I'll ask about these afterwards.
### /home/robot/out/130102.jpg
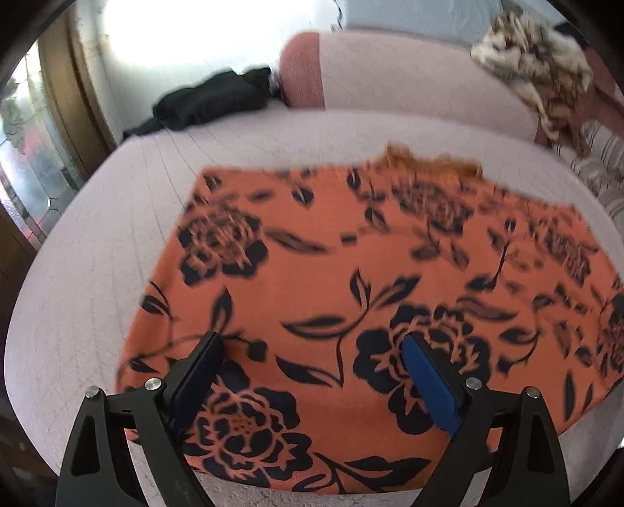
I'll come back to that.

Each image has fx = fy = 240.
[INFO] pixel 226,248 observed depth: 15.8 cm
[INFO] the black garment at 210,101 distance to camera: 36.9 cm
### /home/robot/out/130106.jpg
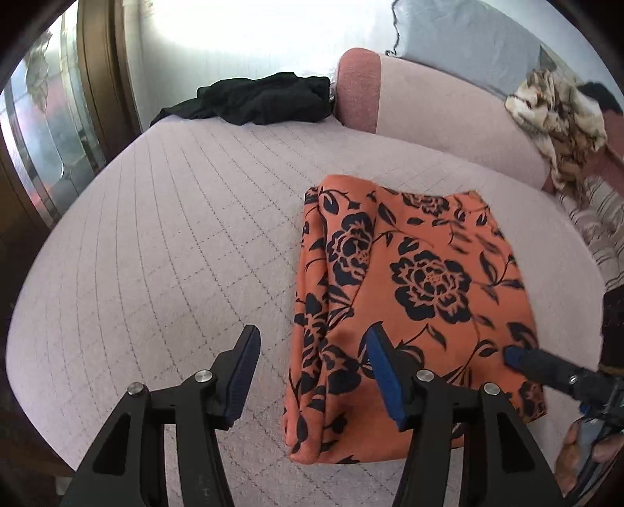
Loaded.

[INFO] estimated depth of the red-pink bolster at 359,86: 47.4 cm
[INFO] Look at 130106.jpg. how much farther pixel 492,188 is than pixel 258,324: 20.9 cm
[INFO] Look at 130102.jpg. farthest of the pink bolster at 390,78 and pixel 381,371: The pink bolster at 390,78
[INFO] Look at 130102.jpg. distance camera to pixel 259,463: 7.9 cm
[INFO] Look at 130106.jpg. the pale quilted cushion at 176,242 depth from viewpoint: 23.9 cm
